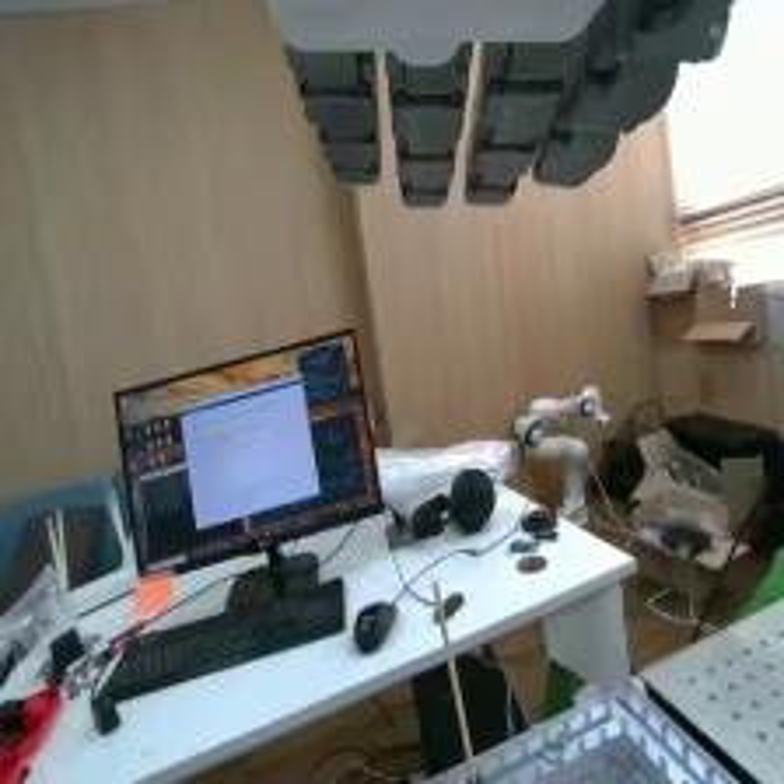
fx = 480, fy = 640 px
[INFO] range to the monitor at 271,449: 42 in
